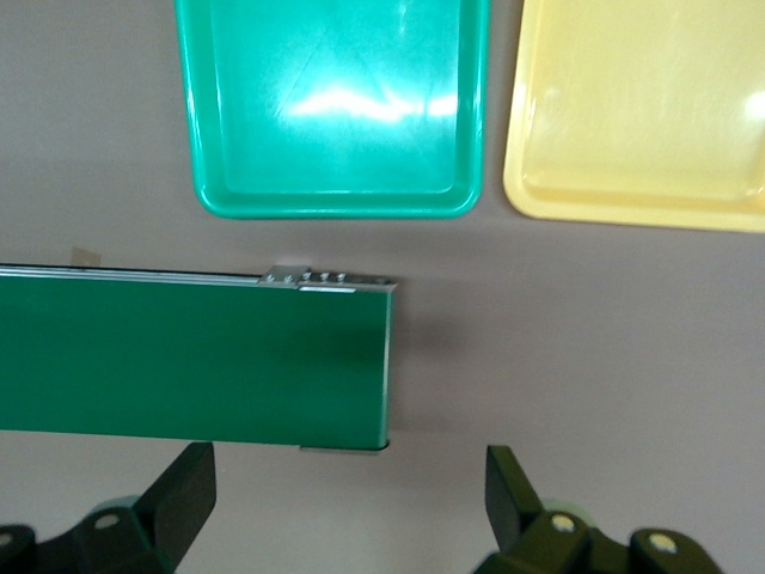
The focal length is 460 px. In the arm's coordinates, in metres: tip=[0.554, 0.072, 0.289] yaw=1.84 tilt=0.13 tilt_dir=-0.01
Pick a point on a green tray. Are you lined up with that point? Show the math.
Green tray: at (332, 108)
Where the gripper would land: (379, 296)
Offset right in the picture ≈ -0.042 m
Offset up in the picture ≈ 0.156 m
Picture right, in the arm's axes = (cos(yaw), sin(yaw)) = (cos(1.84), sin(1.84)) = (-0.266, 0.964)
Picture up, in the arm's axes = (-sin(yaw), cos(yaw)) = (-0.964, -0.266)
Move = offset right × picture right + offset up × picture up = -0.042 × (-0.266, 0.964) + 0.156 × (-0.964, -0.266) = (-0.139, -0.082) m
New position = tip + move = (0.554, 0.072) + (-0.139, -0.082) = (0.415, -0.010) m
Distance to move = √((-0.139)² + (-0.082)²) = 0.161 m
Lined up (within 0.02 m)? 0.161 ≥ 0.02, so no
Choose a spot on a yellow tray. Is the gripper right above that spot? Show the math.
Yellow tray: at (638, 113)
Where the gripper would land: (379, 296)
Offset right in the picture ≈ 0.226 m
Offset up in the picture ≈ 0.149 m
Picture right, in the arm's axes = (cos(yaw), sin(yaw)) = (cos(1.84), sin(1.84)) = (-0.266, 0.964)
Picture up, in the arm's axes = (-sin(yaw), cos(yaw)) = (-0.964, -0.266)
Move = offset right × picture right + offset up × picture up = 0.226 × (-0.266, 0.964) + 0.149 × (-0.964, -0.266) = (-0.204, 0.178) m
New position = tip + move = (0.554, 0.072) + (-0.204, 0.178) = (0.350, 0.250) m
Distance to move = √((-0.204)² + 0.178²) = 0.271 m
Lined up (within 0.02 m)? 0.271 ≥ 0.02, so no
